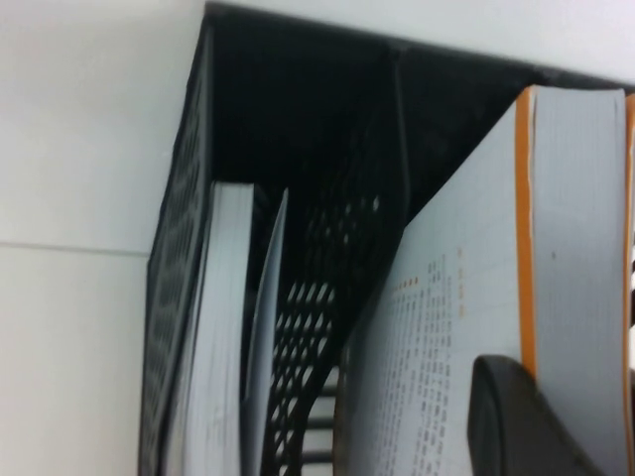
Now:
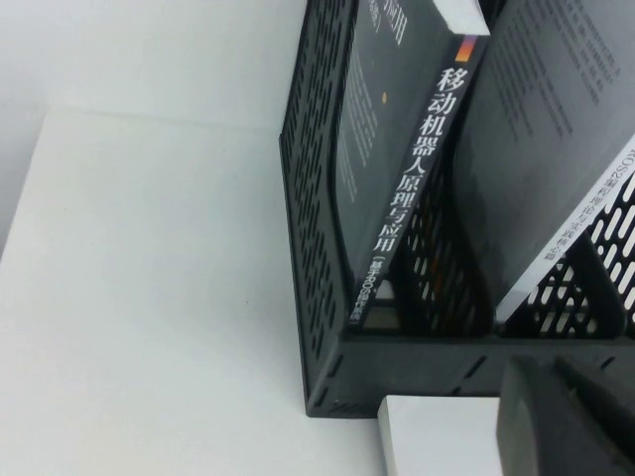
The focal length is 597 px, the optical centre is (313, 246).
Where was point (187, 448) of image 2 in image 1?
out of view
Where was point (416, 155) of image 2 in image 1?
out of view
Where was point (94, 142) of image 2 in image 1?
out of view
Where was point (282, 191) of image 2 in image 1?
[145, 325]
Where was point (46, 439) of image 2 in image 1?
out of view
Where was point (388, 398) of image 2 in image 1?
out of view
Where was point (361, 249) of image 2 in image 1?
out of view
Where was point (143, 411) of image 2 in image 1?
out of view
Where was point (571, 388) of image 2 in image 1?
on the gripper
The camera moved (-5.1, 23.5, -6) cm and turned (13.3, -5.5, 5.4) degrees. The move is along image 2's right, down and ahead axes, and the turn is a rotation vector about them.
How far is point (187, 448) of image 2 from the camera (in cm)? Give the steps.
Same point in image 1: out of view, so can't triangulate
Depth by eye ~ 36.4 cm
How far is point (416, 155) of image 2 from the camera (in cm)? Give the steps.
Same point in image 1: out of view, so can't triangulate
Depth by eye ~ 25.3 cm
